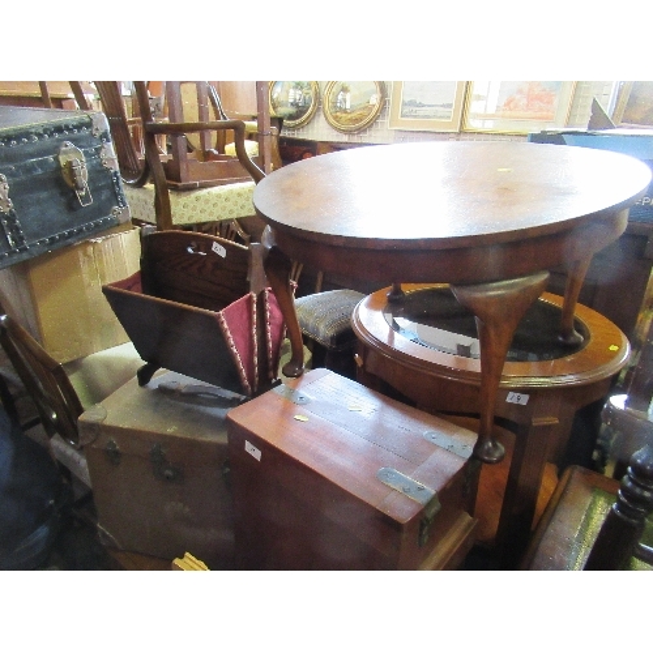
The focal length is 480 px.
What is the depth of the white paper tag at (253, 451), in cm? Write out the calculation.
Edges: (244, 444), (261, 458)
Actual size: about 4.5 cm
Size in pixels = sqrt((261 - 244)^2 + (458 - 444)^2) = 22 px
Distance = focal length * actual size / size in pixels = 480 * 4.5 / 22 = 98.2 cm
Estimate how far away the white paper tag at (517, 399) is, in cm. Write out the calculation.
Edges: (506, 396), (528, 400)
Actual size: about 5.2 cm
Size in pixels = sqrt((528 - 506)^2 + (400 - 396)^2) = 22 px
Distance = focal length * actual size / size in pixels = 480 * 5.2 / 22 = 113.5 cm
